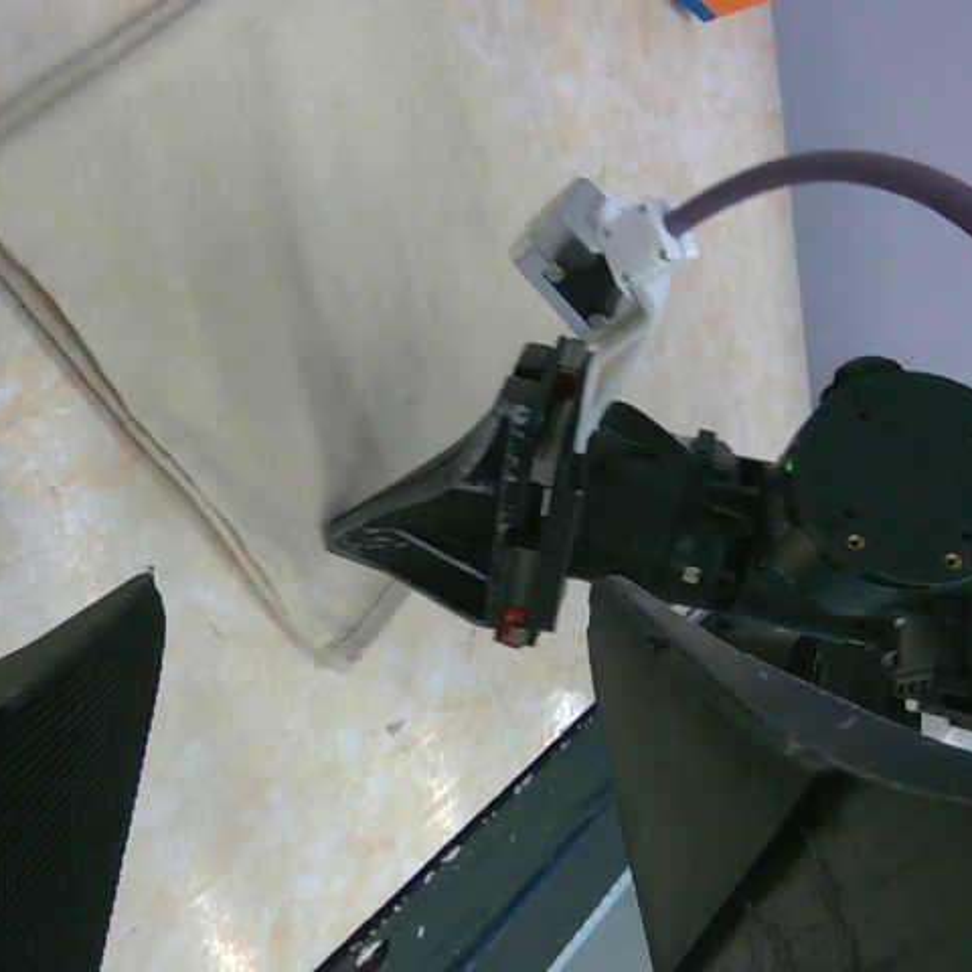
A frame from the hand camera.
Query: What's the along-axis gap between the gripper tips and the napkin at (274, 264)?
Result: 0.217 m in the pointing direction.
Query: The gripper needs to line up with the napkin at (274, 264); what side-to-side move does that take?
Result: 0.042 m left, roughly.
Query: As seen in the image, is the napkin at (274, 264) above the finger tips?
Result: Yes.
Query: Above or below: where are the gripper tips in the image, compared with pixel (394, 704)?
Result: The gripper tips appear above pixel (394, 704) in the image.
